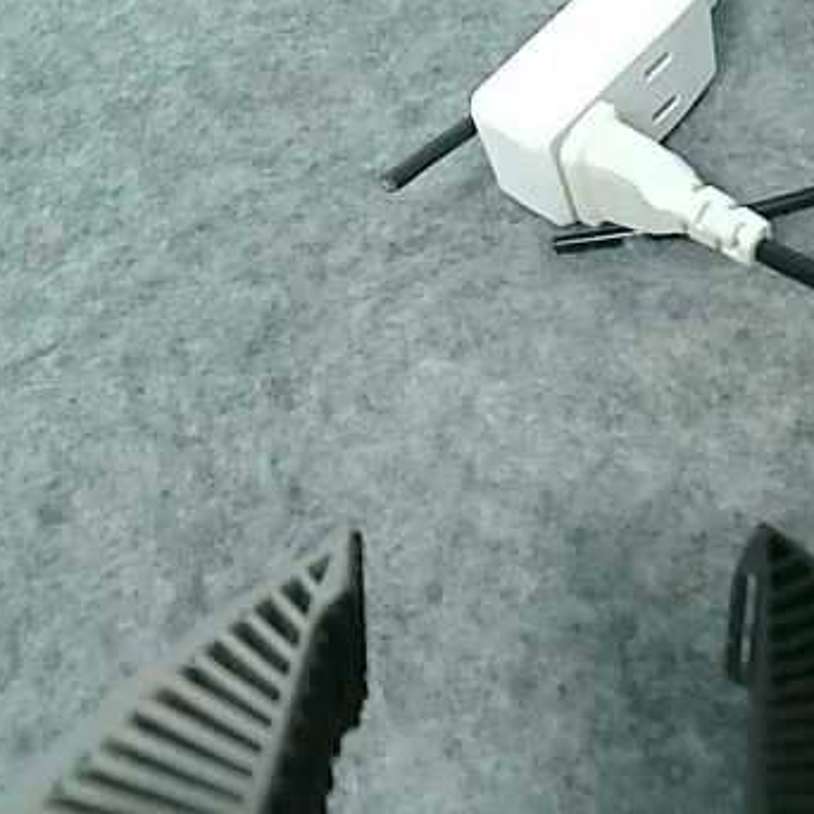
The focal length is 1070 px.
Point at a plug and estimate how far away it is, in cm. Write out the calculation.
Pixel: (631, 44)
Edges: (550, 24), (663, 137)
Size in pixels = √((663 − 550)² + (137 − 24)²) = 160 px
Physical size ≈ 2.7 cm
Depth = focal length × physical size ÷ size in pixels = 1070 × 2.7 ÷ 160 = 18.1 cm
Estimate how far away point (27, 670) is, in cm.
18.2
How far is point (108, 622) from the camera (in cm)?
18.2
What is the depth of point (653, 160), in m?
0.17
